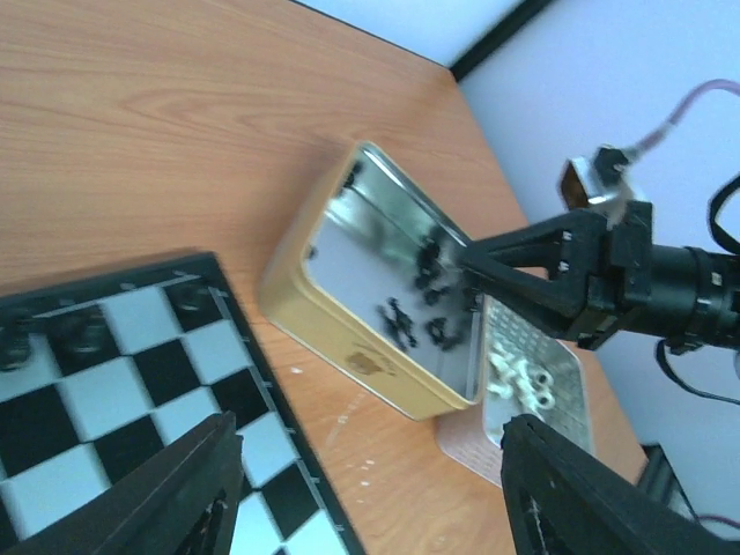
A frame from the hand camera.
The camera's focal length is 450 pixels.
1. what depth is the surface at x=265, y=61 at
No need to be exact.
45 cm.
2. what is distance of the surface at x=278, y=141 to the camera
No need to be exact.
41 cm.
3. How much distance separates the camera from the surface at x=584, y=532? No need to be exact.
7 cm.
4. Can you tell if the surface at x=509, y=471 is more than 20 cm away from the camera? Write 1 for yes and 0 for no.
0
